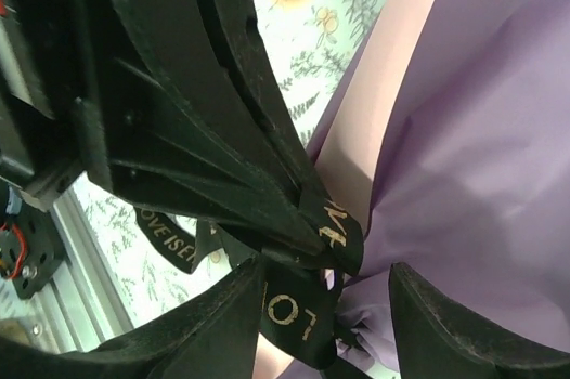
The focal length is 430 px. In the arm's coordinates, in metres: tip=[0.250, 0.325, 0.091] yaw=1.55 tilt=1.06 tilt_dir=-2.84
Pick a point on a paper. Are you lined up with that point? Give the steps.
Paper: pixel (523, 119)
Where the gripper would land, going straight down: (373, 268)
Error right in the picture ≈ 0.063 m
Error up in the picture ≈ 0.053 m
Picture right, in the arm's axes = (cos(yaw), sin(yaw)) = (cos(1.55), sin(1.55)) = (0.021, 1.000)
Picture up, in the arm's axes = (-sin(yaw), cos(yaw)) = (-1.000, 0.021)
Move = error right * picture right + error up * picture up = 0.063 * (0.021, 1.000) + 0.053 * (-1.000, 0.021) = (-0.052, 0.064) m
Goal = tip + move = (0.250, 0.325) + (-0.052, 0.064) = (0.198, 0.389) m
Distance to move = sqrt((-0.052)^2 + 0.064^2) = 0.082 m
Lined up (within 0.02 m)? 0.082 >= 0.02, so no
